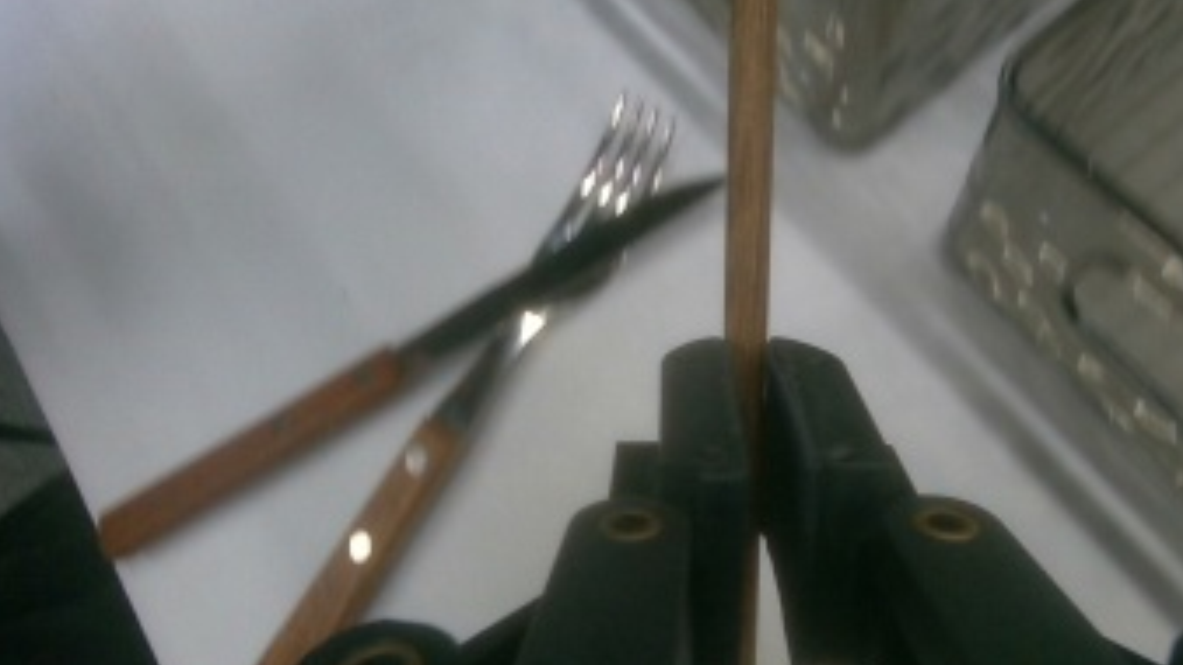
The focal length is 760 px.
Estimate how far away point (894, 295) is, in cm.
20.4
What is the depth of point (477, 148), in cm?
23.3
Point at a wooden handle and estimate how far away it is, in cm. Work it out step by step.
Pixel: (362, 386)
Edges: (103, 541), (404, 362)
Size in pixels = sqrt((404 - 103)**2 + (541 - 362)**2) = 350 px
Actual size ~ 9.9 cm
Depth = focal length * actual size / size in pixels = 760 * 9.9 / 350 = 21.5 cm
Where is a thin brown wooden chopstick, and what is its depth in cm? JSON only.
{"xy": [743, 162], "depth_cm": 8.8}
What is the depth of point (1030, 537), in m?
0.186
